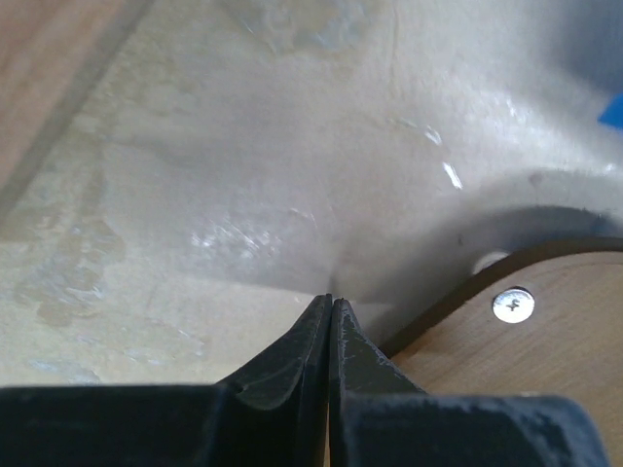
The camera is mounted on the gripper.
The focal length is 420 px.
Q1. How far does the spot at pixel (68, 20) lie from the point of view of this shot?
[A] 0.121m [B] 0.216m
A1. [A] 0.121m

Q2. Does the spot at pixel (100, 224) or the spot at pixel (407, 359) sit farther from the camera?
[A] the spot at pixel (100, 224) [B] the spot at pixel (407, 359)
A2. [A] the spot at pixel (100, 224)

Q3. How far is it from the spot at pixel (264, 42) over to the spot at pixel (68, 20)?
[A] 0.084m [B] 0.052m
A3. [B] 0.052m

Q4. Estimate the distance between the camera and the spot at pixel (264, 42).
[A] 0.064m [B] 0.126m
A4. [B] 0.126m

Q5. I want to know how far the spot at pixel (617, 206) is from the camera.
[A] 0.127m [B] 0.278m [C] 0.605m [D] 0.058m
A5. [A] 0.127m

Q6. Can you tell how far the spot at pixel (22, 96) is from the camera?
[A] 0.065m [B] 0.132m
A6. [B] 0.132m

